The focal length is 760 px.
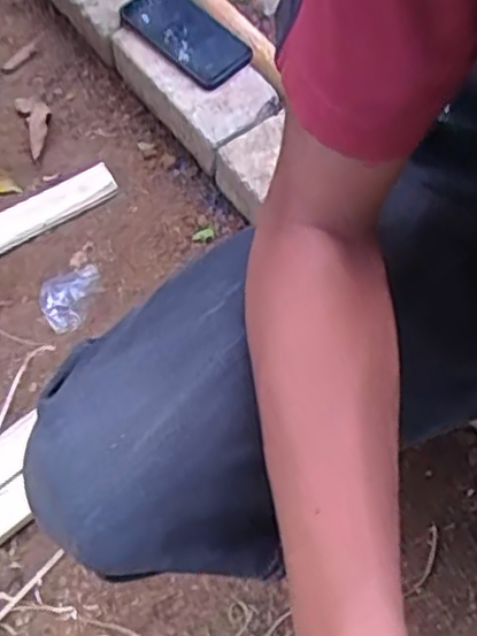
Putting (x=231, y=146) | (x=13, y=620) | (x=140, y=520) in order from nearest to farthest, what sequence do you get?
(x=140, y=520), (x=13, y=620), (x=231, y=146)

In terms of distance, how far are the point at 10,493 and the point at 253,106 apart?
0.487 m

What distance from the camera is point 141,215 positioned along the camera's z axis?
0.879 metres

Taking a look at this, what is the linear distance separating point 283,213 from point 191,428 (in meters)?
0.113

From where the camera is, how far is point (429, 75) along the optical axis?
0.284 m

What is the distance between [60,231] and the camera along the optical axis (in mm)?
871

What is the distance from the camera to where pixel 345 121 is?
0.303m

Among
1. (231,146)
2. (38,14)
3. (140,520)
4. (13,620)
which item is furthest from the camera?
(38,14)

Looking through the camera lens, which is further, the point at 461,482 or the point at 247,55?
the point at 247,55

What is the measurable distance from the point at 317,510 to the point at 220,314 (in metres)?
0.139

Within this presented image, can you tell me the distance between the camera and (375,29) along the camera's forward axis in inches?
10.93

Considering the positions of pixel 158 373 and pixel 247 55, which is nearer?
pixel 158 373

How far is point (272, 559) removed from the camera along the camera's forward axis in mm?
399

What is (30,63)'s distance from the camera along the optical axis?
3.218 ft

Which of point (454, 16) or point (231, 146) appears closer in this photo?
point (454, 16)

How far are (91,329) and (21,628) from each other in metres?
0.304

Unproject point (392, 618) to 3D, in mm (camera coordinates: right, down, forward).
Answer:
(53, 103, 265)

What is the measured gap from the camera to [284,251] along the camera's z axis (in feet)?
1.171

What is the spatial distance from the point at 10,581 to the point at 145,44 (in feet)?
2.000

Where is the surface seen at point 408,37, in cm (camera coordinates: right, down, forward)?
(6.3, -10.4, 27.5)

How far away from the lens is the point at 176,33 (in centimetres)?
89.1

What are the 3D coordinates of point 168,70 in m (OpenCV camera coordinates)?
(-0.083, -0.293, 0.883)

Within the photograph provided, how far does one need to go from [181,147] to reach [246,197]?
136 mm
